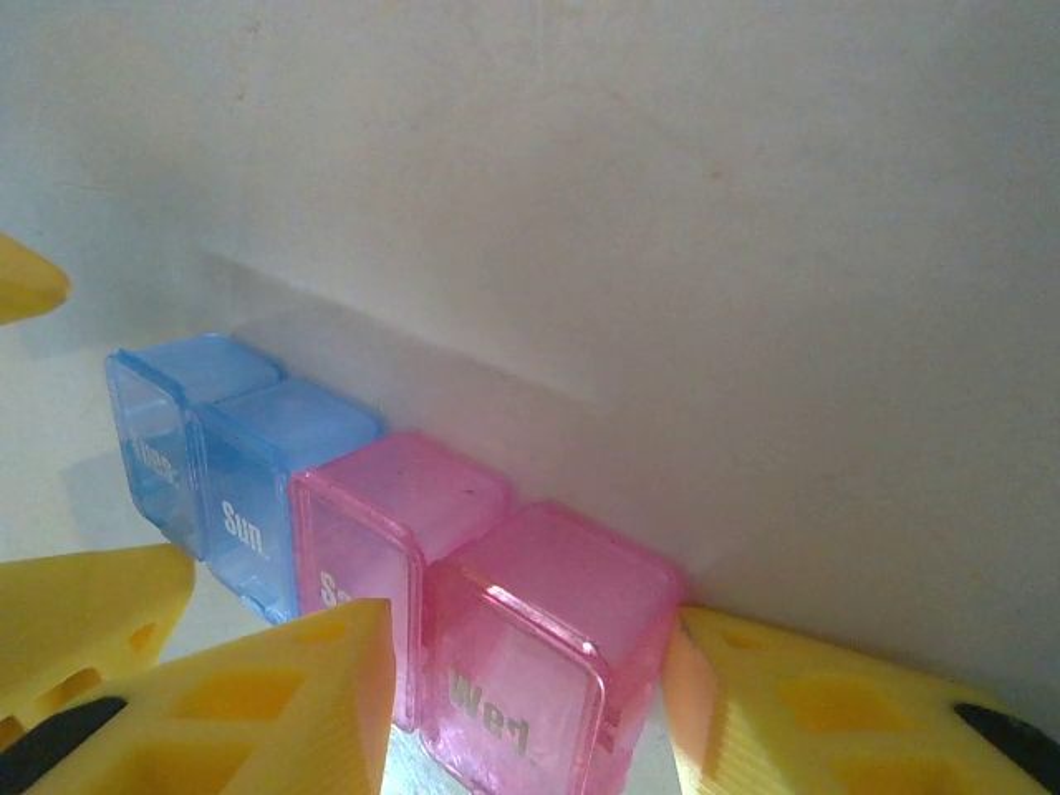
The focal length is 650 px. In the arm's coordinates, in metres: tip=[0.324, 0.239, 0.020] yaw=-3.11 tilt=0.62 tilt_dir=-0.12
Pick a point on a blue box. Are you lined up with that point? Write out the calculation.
Blue box: pixel (156, 381)
Where the gripper would land if lowered straight down: (536, 630)
Gap right in the picture: about -0.073 m
Gap up in the picture: about 0.026 m
Picture right, in the arm's axes = (cos(yaw), sin(yaw)) = (cos(-3.11), sin(-3.11)) = (-1.000, -0.032)
Picture up, in the arm's axes = (-sin(yaw), cos(yaw)) = (0.032, -1.000)
Move = gap right * picture right + gap up * picture up = -0.073 * (-1.000, -0.032) + 0.026 * (0.032, -1.000) = (0.074, -0.024) m
Target = tip + move = (0.324, 0.239) + (0.074, -0.024) = (0.398, 0.215) m
Distance to move = sqrt(0.074^2 + (-0.024)^2) = 0.078 m
Lined up (within 0.02 m)? 0.078 >= 0.02, so no
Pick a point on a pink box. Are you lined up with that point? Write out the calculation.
Pink box: pixel (550, 613)
Where the gripper would land if lowered straight down: (536, 630)
Gap right in the picture: about 0.011 m
Gap up in the picture: about 0.016 m
Picture right, in the arm's axes = (cos(yaw), sin(yaw)) = (cos(-3.11), sin(-3.11)) = (-1.000, -0.032)
Picture up, in the arm's axes = (-sin(yaw), cos(yaw)) = (0.032, -1.000)
Move = gap right * picture right + gap up * picture up = 0.011 * (-1.000, -0.032) + 0.016 * (0.032, -1.000) = (-0.010, -0.016) m
Target = tip + move = (0.324, 0.239) + (-0.010, -0.016) = (0.314, 0.223) m
Distance to move = sqrt((-0.010)^2 + (-0.016)^2) = 0.019 m
Lined up (within 0.02 m)? 0.019 < 0.02, so yes
